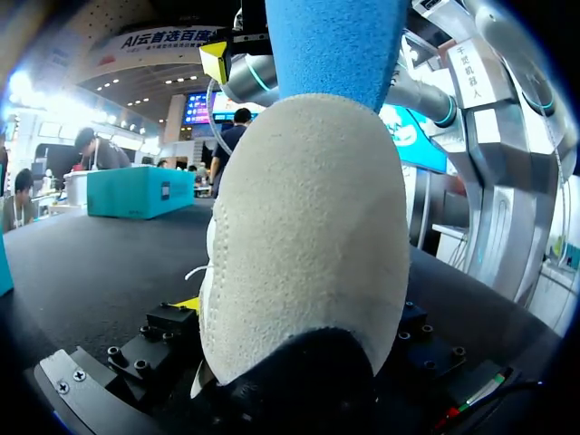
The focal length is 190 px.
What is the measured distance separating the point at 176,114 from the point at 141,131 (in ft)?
4.542

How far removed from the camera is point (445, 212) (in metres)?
1.477

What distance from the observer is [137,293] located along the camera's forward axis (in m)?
0.130

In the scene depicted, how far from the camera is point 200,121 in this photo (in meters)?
5.031

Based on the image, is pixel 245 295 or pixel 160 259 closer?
pixel 245 295

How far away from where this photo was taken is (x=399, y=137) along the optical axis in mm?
1378

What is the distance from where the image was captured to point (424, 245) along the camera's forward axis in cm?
166.8

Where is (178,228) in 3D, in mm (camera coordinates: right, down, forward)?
(-238, 15, 366)

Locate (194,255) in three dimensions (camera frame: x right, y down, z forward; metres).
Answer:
(-0.132, 0.047, 0.244)

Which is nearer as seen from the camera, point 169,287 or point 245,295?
point 245,295

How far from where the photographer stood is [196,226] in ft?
1.331

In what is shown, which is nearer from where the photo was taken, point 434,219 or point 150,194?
point 150,194

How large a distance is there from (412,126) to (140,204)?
198.1 centimetres

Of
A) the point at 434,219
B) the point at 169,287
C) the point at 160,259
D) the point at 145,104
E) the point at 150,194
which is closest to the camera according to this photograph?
the point at 169,287

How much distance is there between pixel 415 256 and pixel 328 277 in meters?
0.356

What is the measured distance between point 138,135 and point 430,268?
734.6cm

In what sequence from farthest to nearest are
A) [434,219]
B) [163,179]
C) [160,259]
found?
1. [434,219]
2. [163,179]
3. [160,259]

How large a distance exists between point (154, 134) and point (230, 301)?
703.7 cm

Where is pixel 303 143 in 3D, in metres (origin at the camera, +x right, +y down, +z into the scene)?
(0.004, -0.022, 0.051)

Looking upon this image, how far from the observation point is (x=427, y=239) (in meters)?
1.647

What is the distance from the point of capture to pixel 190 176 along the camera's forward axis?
692 mm

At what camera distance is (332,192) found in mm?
48

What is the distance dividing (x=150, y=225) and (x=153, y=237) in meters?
0.107
